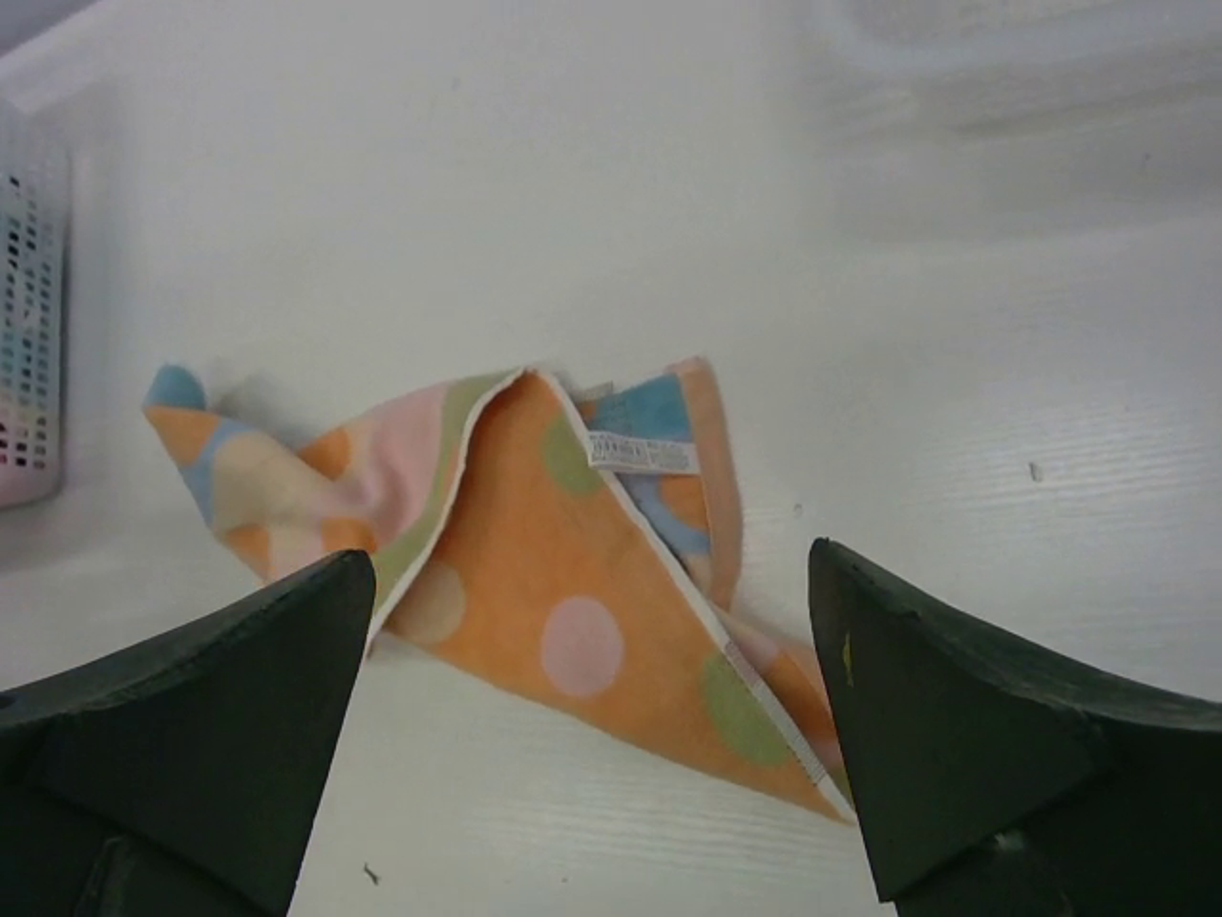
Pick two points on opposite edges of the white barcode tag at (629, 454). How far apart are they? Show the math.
Actual span ≈ 4.9 cm
Endpoints: (589, 449), (697, 464)
Apparent span = √((697 − 589)² + (464 − 449)²) = 109 px
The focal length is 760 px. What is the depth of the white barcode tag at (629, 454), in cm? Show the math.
Depth = focal length × actual span / apparent span = 760 × 4.9 / 109 = 34.2 cm
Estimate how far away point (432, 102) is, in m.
0.437
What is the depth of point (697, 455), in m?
0.337
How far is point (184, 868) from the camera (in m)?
0.084
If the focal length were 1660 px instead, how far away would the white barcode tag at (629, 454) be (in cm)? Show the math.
Depth = focal length × actual span / apparent span = 1660 × 4.9 / 109 = 74.6 cm
